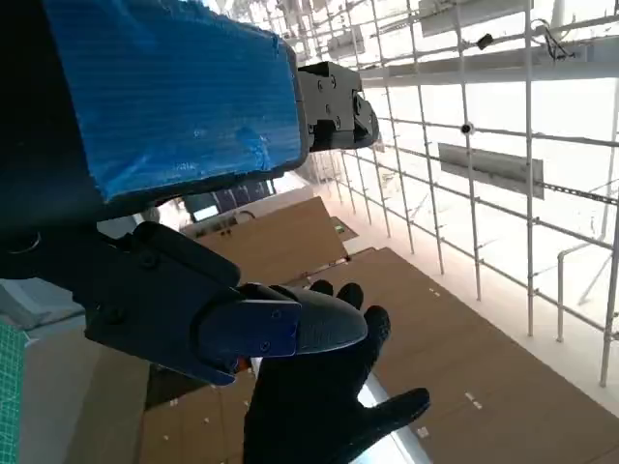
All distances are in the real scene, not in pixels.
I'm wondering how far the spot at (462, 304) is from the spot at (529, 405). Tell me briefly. About 0.91 metres, straight-line.
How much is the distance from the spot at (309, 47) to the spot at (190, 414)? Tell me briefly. Looks like 4.22 metres.
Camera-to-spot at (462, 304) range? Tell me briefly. Roughly 2.87 metres.
